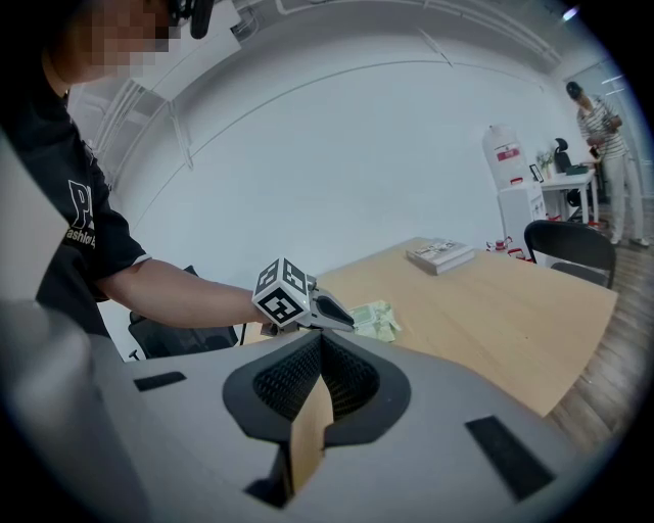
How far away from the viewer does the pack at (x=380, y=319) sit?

30.3 cm

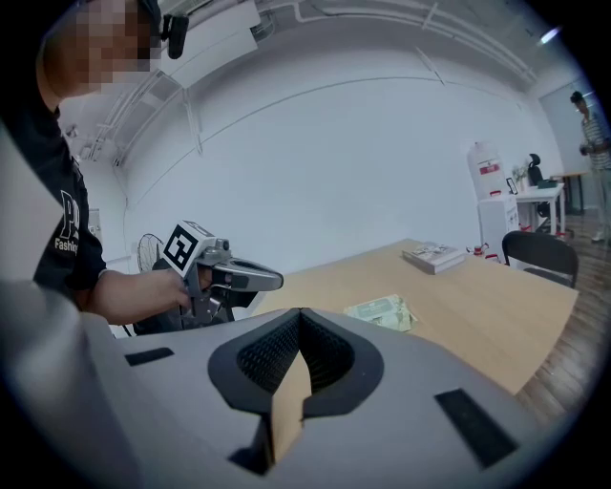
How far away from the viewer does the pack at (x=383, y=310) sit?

30.3 cm

